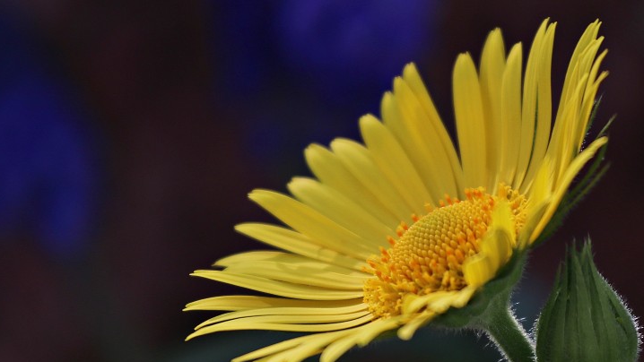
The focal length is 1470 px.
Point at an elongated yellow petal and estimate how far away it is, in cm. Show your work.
Position in the image: (278, 286)
Edge pixels: (192, 273), (359, 297)
Size in the image = √((359 - 192)² + (297 - 273)²) = 169 px
Physical size ≈ 1.6 cm
Distance from the camera = focal length · physical size / size in the image = 1470 · 1.6 / 169 = 13.9 cm
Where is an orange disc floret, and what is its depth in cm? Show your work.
Position in the image: (434, 250)
Edge pixels: (366, 302), (515, 191)
Size in the image = √((515 - 366)² + (302 - 191)²) = 186 px
Physical size ≈ 1.8 cm
Distance from the camera = focal length · physical size / size in the image = 1470 · 1.8 / 186 = 14.2 cm
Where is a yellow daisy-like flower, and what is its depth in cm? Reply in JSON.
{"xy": [411, 207], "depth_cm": 15.3}
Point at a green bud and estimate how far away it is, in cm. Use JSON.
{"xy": [584, 328], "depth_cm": 11.7}
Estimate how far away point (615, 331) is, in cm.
11.8
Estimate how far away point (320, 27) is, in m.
0.218
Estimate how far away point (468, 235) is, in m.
0.142
